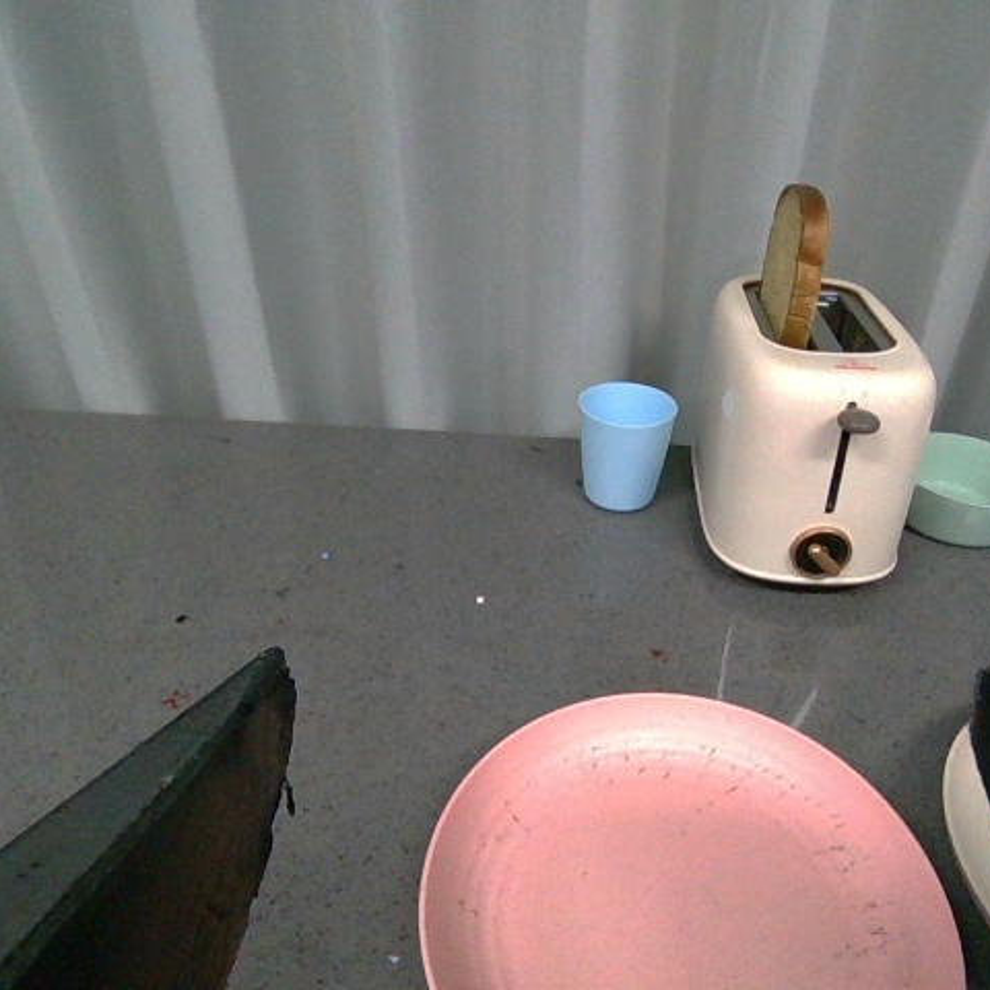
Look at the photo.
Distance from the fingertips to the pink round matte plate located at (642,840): 339 mm.
